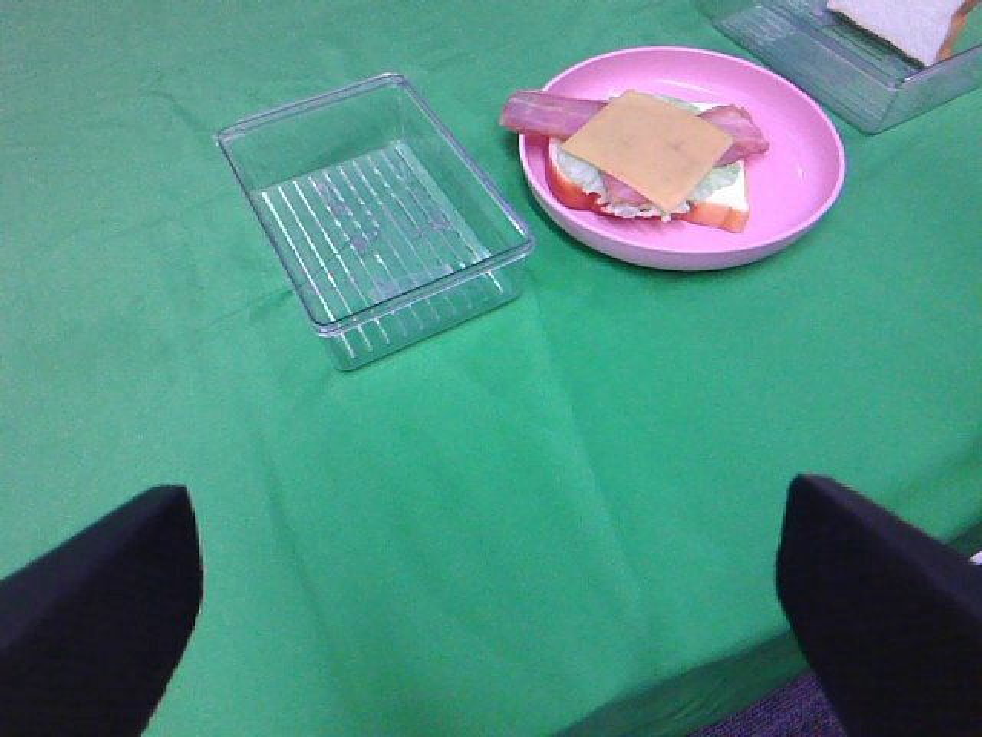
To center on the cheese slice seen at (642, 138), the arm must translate right.
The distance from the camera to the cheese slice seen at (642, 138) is 49.5 centimeters.
